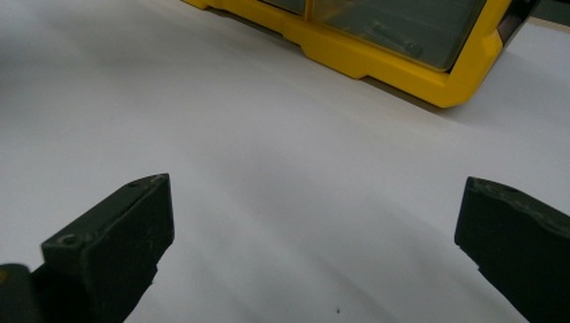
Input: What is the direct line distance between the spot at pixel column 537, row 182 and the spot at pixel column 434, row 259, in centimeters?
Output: 8.7 centimeters
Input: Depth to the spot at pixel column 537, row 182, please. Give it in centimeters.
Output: 16.6 centimeters
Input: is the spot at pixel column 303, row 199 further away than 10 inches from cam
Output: no
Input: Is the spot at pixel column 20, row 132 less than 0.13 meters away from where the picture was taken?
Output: no
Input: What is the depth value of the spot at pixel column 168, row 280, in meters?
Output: 0.127 meters
